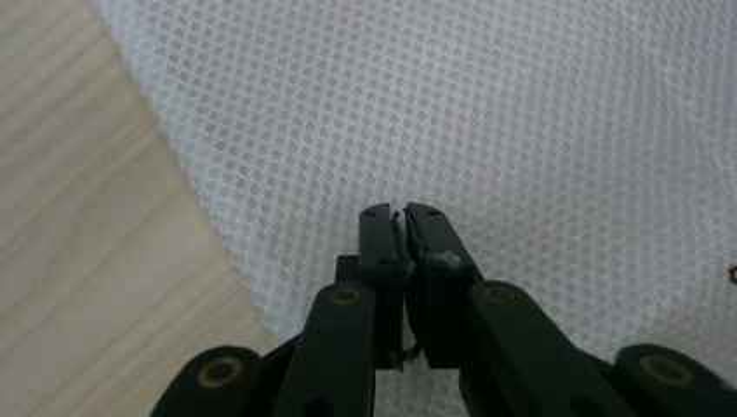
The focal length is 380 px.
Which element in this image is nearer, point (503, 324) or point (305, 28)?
point (503, 324)

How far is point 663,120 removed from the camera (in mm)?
124

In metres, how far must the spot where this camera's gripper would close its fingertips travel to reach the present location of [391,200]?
0.01

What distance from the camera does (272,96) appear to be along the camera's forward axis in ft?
0.40

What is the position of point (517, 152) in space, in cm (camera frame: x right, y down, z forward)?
(4.8, -1.8, 12.2)

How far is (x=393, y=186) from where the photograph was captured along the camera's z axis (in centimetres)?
12.0

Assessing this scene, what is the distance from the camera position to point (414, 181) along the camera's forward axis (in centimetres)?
12.0

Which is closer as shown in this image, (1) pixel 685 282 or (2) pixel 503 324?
(2) pixel 503 324

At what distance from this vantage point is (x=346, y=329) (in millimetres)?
61

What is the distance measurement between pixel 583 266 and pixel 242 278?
10.4cm

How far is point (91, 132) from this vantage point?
0.12 meters

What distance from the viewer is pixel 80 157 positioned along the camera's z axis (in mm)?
118

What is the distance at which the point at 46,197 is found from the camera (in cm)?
11.7

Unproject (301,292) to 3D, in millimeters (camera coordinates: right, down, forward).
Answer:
(-20, 25, 113)

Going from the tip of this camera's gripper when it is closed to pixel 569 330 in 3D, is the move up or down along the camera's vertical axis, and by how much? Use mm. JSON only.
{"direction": "down", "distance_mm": 24}

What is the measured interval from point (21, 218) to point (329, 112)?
10.1cm

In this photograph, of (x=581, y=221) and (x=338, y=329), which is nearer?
(x=338, y=329)

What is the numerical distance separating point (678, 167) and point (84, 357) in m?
0.20

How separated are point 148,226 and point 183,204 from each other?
13mm

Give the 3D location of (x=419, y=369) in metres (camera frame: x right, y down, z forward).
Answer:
(0.013, 0.040, 0.093)

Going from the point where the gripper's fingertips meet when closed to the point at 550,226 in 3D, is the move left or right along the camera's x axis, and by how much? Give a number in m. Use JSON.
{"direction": "right", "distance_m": 0.048}

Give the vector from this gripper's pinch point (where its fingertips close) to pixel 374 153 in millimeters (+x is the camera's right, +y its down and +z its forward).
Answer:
(-8, -25, 7)

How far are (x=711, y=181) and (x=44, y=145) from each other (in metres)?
0.21

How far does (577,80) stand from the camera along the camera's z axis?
12.5cm

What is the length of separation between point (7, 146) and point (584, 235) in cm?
18.4
